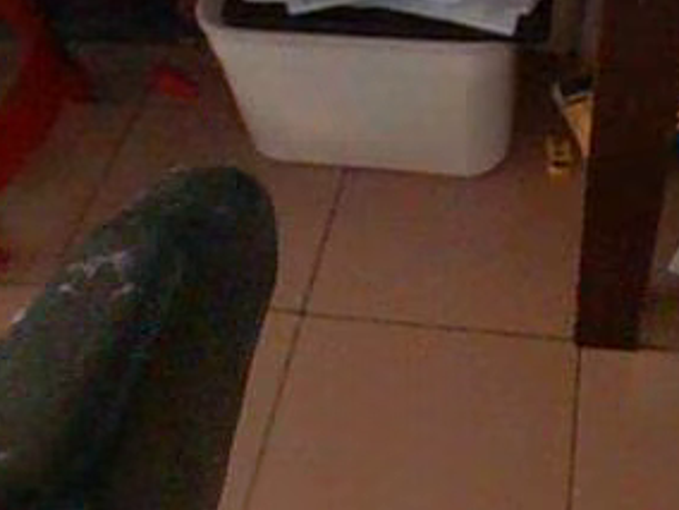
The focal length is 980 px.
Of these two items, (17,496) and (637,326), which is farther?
(637,326)

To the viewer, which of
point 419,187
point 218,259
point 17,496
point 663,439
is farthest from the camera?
point 419,187

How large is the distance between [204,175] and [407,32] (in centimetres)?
88.2

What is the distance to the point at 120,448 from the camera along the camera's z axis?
0.068 metres

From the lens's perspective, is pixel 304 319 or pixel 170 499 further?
pixel 304 319

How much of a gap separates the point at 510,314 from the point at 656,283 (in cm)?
15.0

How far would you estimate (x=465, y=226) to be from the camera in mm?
1011

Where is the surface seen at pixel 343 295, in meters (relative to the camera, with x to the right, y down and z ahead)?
(0.006, 0.039, 0.982)

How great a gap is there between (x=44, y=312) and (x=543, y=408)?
852 millimetres

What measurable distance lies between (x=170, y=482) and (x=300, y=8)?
2.973 ft

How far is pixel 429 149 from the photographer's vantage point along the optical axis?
104.3 cm

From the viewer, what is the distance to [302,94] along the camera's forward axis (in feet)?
3.387

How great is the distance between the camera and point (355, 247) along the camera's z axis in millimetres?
1013

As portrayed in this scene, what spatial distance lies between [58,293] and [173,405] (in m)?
0.012

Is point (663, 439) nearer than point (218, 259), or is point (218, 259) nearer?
point (218, 259)

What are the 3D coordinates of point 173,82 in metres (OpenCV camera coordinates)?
(-0.203, -0.215, 1.230)

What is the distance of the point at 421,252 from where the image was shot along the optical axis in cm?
100.0

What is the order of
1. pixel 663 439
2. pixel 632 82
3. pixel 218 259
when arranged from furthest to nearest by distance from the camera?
1. pixel 663 439
2. pixel 632 82
3. pixel 218 259

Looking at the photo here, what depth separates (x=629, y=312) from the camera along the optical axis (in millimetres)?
885

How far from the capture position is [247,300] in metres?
0.094

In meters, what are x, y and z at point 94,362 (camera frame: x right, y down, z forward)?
(-0.016, 0.007, 0.070)

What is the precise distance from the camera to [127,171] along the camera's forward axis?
1155mm
